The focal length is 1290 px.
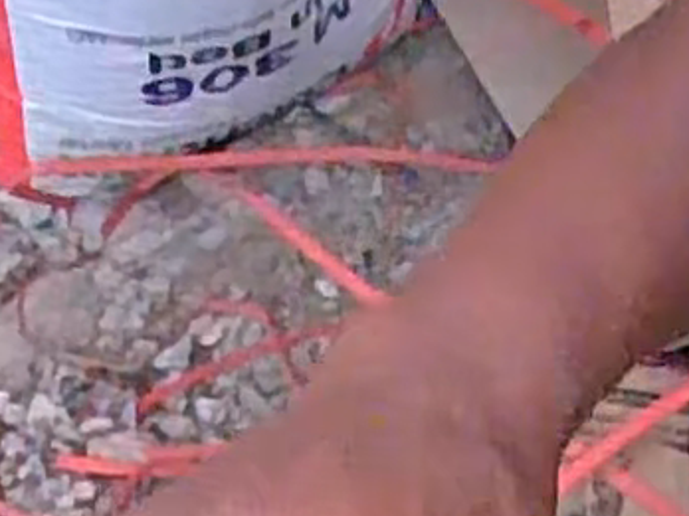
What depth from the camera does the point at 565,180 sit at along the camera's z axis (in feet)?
1.286

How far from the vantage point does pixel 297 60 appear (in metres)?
0.803

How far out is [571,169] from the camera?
39.1 cm

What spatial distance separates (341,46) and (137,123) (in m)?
0.145

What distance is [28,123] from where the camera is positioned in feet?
2.572

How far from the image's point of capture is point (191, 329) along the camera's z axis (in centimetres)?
78.6

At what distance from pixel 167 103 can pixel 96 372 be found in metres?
0.165

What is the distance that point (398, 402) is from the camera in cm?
26.0

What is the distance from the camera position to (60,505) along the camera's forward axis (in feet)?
2.360

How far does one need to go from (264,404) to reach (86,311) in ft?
0.437

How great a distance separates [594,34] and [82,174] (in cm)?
32.8

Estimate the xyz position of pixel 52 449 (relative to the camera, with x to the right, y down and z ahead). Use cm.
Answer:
(-16.6, 10.8, 74.0)

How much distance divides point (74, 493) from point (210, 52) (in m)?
0.259

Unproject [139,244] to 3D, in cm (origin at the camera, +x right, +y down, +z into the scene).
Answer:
(-13.1, -1.0, 82.5)

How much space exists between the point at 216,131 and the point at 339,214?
97mm

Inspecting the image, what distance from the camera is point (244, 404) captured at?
752 mm

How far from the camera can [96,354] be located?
0.775 metres

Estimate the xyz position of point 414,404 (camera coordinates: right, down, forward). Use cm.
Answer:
(1.4, 2.8, 25.9)
